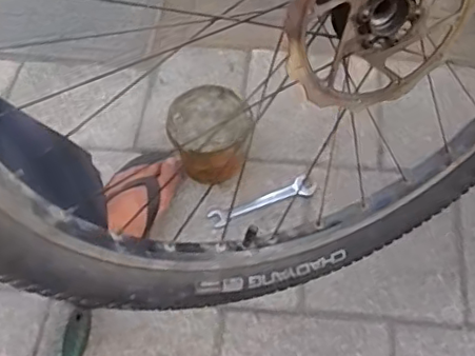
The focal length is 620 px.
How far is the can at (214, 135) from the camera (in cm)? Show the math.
Endpoints: (209, 85), (209, 185)
Physical size ≈ 15.4 cm
Apparent size = 185 - 85 = 100 px
Depth = focal length · physical size / apparent size = 620 · 15.4 / 100 = 95.5 cm
